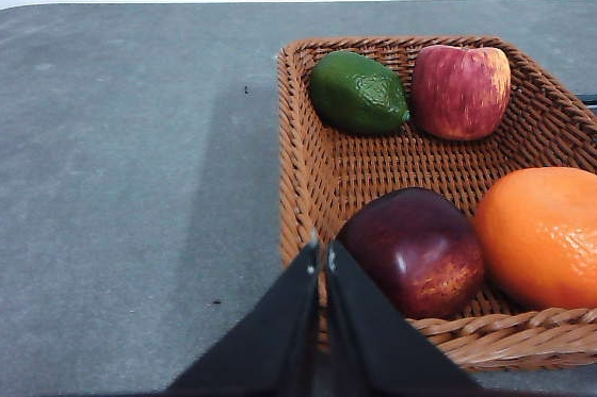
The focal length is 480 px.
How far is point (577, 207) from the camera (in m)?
0.22
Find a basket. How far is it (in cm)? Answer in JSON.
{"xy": [333, 170], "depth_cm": 33.7}
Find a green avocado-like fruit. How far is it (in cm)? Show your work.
Location: (357, 96)
Opposite edges: (359, 54), (359, 133)
Apparent size = 133 − 54 = 79 px
Physical size ≈ 6.1 cm
Depth = focal length × physical size / apparent size = 480 × 6.1 / 79 = 37.1 cm
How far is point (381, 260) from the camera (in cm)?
20.1
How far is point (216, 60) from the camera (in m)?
0.53
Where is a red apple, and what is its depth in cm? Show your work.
Location: (461, 83)
Opposite edges: (411, 90), (508, 95)
Apparent size = √((508 − 411)² + (95 − 90)²) = 97 px
Physical size ≈ 6.7 cm
Depth = focal length × physical size / apparent size = 480 × 6.7 / 97 = 33.2 cm
